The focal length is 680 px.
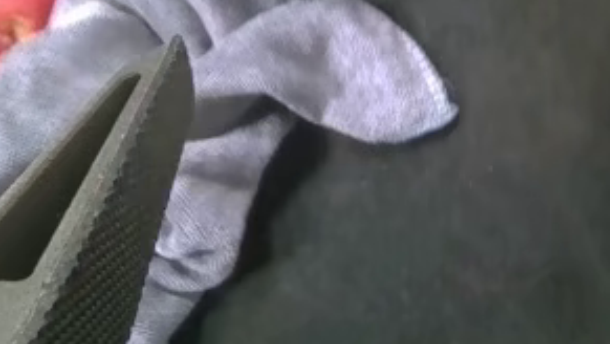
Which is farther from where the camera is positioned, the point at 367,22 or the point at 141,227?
the point at 367,22

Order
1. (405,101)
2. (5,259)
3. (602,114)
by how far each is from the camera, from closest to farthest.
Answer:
(5,259) < (602,114) < (405,101)

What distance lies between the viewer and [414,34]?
0.267m

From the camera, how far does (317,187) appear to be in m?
0.274

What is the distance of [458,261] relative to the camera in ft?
0.816

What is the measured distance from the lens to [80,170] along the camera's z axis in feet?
0.330

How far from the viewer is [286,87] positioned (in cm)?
25.6

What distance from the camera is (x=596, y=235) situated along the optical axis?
9.07 inches

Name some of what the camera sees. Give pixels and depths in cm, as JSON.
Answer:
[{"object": "cloth", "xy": [225, 97], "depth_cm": 25.9}]

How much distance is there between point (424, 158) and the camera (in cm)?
25.9

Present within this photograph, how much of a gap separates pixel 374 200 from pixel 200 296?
82 mm

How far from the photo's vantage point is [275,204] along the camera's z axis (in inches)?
11.05

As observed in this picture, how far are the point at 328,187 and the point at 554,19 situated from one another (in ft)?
0.359

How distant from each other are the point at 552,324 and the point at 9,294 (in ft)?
0.644

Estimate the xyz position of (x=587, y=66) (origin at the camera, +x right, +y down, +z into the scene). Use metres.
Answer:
(0.105, -0.039, 0.239)

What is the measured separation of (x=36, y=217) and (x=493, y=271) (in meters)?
0.184

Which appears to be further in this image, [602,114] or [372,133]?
[372,133]

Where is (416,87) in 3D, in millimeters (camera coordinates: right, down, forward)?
(43, -33, 256)
